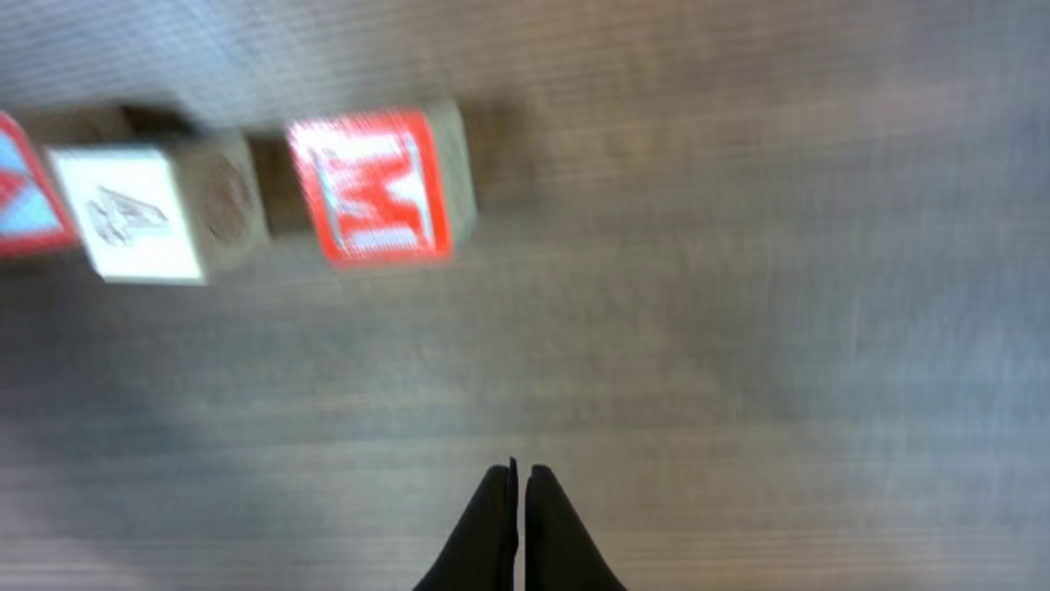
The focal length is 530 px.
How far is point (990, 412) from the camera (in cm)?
15.1
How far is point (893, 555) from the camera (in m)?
0.18
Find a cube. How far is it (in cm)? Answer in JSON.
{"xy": [166, 204], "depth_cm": 11.7}
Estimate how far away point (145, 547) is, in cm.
22.0
